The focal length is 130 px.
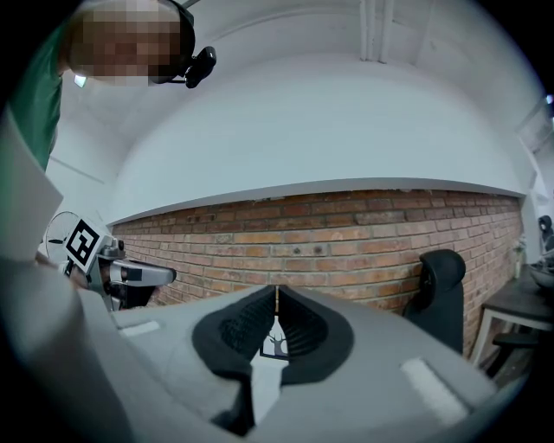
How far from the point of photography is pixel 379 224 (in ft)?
1.520

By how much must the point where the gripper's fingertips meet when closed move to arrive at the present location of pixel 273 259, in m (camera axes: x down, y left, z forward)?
(0.112, 0.014, 0.435)

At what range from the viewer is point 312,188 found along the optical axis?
1.559 feet

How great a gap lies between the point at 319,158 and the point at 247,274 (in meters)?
0.565

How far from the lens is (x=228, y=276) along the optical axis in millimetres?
571

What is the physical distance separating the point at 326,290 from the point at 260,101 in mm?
1062

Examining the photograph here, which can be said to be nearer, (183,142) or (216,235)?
(216,235)

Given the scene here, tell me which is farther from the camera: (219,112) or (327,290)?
(219,112)

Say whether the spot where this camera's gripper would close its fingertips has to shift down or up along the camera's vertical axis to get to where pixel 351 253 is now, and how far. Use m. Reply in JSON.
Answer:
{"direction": "down", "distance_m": 0.076}

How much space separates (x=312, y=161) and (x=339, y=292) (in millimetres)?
509

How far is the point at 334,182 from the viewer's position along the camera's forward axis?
43.2 centimetres

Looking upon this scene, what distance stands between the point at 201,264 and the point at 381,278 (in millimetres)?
851

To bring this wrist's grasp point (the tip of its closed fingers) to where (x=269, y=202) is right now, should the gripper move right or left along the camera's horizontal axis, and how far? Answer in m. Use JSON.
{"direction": "left", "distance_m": 0.032}

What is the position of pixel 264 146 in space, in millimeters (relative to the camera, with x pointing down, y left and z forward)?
(-320, 58, 518)

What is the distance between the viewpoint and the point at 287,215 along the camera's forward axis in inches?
22.54

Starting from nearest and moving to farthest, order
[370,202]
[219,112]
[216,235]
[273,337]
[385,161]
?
[385,161]
[273,337]
[370,202]
[216,235]
[219,112]

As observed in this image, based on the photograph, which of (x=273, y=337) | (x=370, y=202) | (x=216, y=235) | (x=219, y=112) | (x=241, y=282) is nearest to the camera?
(x=273, y=337)

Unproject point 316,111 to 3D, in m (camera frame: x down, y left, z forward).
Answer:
(-0.529, -0.185, 0.507)

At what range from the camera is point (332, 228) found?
511mm

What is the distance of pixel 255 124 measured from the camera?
57.5cm

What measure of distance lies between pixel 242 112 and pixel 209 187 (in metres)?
0.525

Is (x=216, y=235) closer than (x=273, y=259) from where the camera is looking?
No

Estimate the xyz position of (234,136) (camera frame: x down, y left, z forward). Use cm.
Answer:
(-43.9, 22.7, 59.0)

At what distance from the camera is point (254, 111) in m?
0.614

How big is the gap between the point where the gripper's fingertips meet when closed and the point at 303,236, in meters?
0.442

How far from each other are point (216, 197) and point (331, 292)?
2.044ft

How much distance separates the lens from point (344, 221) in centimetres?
50.4
